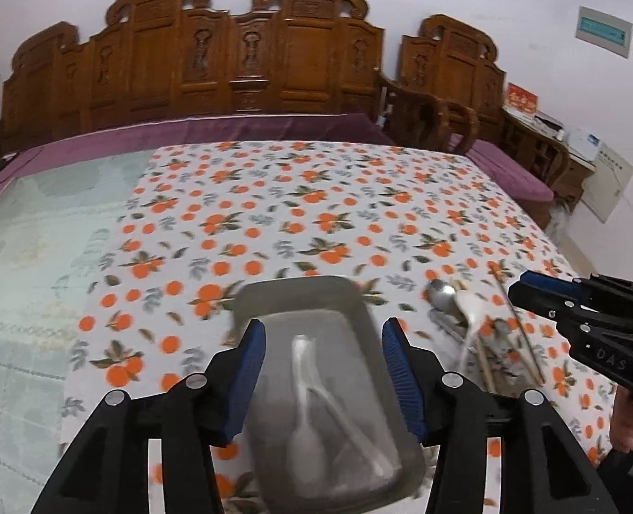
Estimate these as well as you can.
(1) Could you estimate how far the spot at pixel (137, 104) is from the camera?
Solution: Somewhere near 97.0 centimetres.
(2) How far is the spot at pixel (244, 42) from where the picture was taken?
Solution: 95.4 centimetres, roughly.
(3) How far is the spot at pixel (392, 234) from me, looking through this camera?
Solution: 42.5 centimetres, roughly.
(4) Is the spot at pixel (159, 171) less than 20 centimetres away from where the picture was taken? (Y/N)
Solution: N
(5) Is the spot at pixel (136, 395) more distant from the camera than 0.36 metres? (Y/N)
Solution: N
